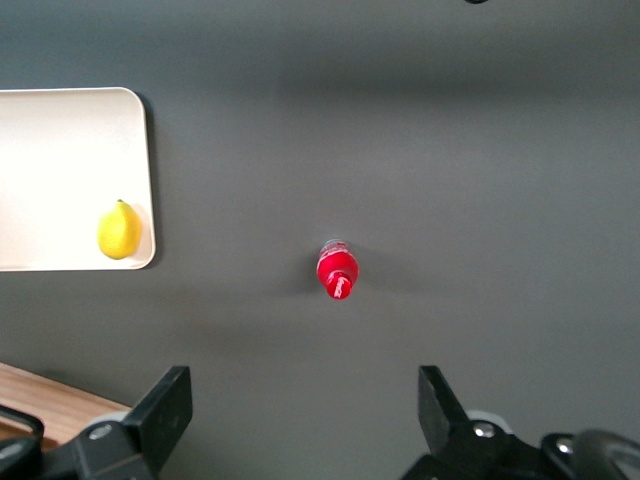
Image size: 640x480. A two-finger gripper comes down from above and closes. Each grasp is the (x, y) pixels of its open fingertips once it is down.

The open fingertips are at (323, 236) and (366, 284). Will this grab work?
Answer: No

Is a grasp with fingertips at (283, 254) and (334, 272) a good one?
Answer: No

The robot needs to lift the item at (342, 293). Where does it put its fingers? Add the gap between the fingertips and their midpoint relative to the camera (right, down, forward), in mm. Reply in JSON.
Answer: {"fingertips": [[314, 262], [365, 287]], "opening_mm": 63, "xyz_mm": [17, 38, 425]}

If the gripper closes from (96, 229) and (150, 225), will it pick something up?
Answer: Yes

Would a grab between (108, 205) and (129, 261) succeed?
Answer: Yes

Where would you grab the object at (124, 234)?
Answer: [[113, 200], [138, 255]]

